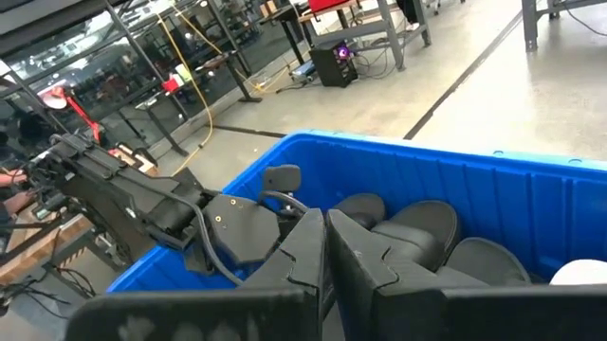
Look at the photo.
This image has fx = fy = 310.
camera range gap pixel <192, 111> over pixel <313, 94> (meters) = 1.0
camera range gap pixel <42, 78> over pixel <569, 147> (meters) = 2.4
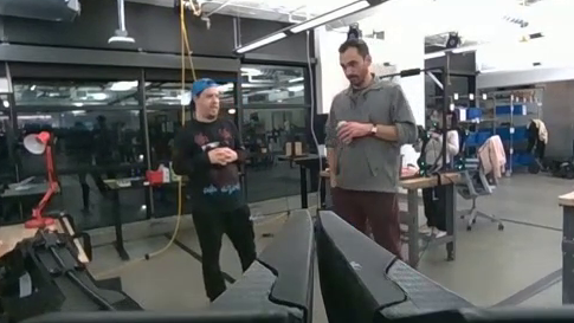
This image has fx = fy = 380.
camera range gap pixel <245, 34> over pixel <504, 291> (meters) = 2.6
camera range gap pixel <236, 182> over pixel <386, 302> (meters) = 2.5
